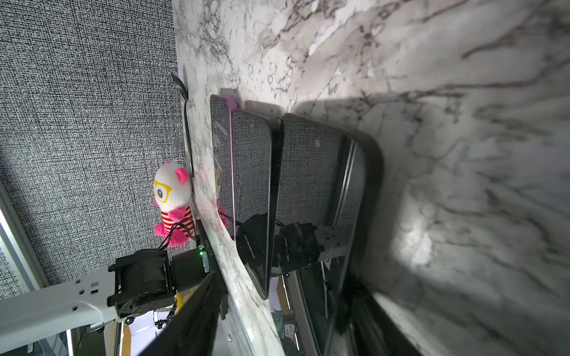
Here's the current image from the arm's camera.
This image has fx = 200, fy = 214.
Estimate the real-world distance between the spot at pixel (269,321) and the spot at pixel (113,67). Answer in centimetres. roughly 59.0 centimetres
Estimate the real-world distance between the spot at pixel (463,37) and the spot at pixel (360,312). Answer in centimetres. roughly 8.6 centimetres
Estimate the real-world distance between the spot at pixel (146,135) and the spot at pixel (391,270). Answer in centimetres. roughly 62.7 centimetres
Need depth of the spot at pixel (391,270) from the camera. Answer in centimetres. The spot at pixel (391,270) sits about 7.6 centimetres away.
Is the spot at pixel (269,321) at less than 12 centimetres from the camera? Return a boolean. false
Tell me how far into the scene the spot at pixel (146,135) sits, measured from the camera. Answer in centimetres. Roughly 54.3 centimetres.
